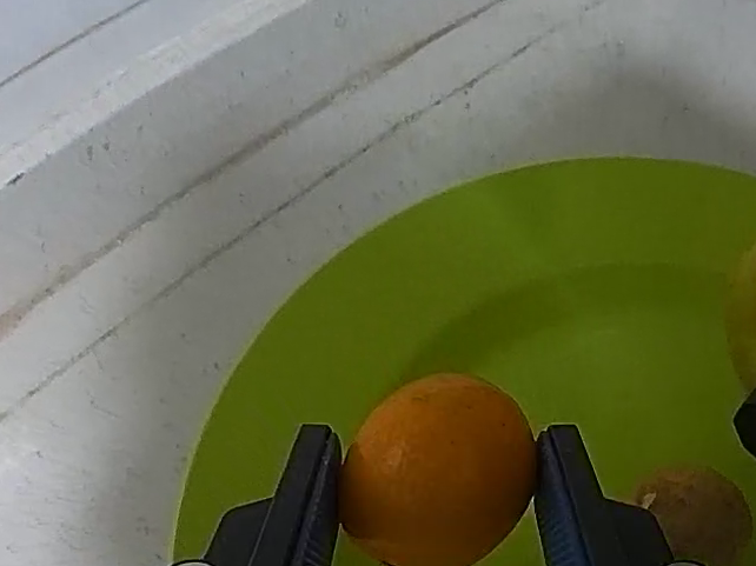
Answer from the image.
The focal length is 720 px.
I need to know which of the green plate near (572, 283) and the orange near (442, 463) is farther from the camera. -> The green plate
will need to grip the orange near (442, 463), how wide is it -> 1.1 inches
